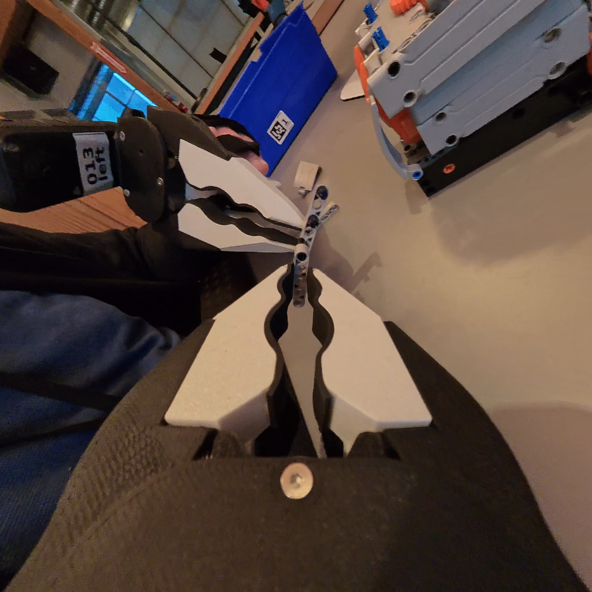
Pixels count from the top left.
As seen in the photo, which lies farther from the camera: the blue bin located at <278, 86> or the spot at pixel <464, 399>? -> The blue bin located at <278, 86>, by depth.
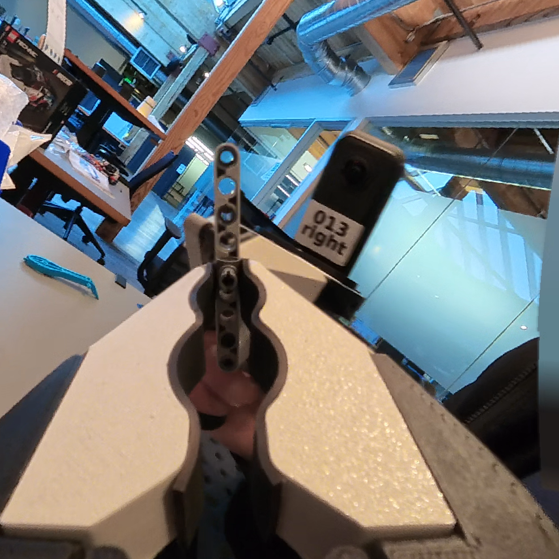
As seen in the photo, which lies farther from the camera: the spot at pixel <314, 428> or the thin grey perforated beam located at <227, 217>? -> The thin grey perforated beam located at <227, 217>, by depth.
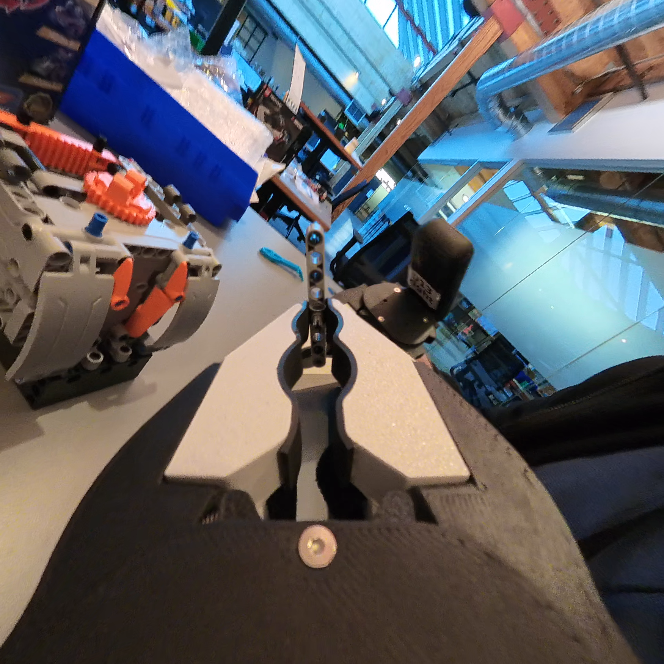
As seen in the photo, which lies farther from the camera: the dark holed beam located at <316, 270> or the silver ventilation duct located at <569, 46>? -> The silver ventilation duct, by depth.
